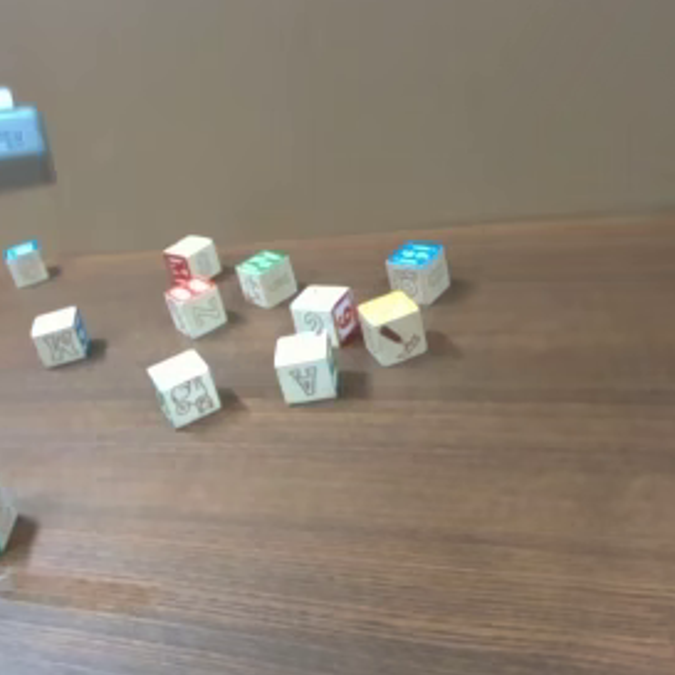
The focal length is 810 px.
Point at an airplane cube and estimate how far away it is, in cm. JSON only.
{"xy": [302, 354], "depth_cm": 45.4}
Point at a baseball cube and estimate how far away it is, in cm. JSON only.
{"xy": [419, 268], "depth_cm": 52.3}
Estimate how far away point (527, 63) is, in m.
0.567
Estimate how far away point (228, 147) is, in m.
0.674
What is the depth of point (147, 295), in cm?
64.7
